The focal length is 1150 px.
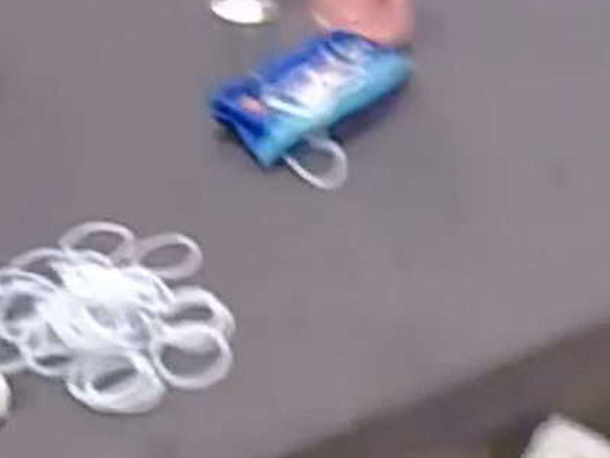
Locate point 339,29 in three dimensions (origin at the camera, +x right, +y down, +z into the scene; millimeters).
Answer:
(37, -212, 1257)

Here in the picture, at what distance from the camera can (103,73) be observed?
1.395m

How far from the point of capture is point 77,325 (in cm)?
87.3

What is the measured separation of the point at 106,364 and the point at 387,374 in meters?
0.212

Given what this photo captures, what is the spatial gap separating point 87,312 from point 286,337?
0.537ft

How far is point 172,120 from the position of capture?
1.396 meters

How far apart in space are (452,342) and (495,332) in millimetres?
35

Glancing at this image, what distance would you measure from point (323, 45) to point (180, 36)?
0.239m

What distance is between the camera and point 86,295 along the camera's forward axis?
911 millimetres

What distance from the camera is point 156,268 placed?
3.167ft

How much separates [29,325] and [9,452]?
124 millimetres

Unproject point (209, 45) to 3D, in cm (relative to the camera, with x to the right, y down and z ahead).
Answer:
(-11.1, -21.1, 136.4)

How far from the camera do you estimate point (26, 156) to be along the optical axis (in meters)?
1.432

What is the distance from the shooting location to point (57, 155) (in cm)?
142.4

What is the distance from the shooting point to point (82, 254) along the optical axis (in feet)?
3.194

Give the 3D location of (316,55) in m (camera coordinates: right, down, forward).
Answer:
(0.012, -0.173, 1.182)

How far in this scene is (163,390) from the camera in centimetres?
83.8
